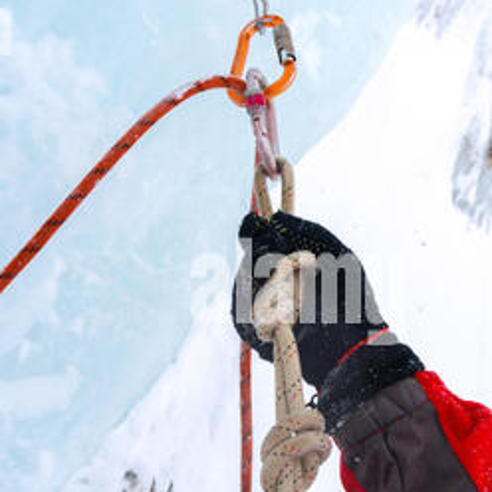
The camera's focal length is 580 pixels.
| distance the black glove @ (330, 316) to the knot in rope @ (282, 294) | 71 mm |
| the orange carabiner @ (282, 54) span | 117 mm |
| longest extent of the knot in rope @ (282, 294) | 78 mm |
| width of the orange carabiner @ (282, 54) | 72 mm |
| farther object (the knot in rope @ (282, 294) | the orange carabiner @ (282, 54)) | the orange carabiner |
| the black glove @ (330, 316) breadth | 116 mm |
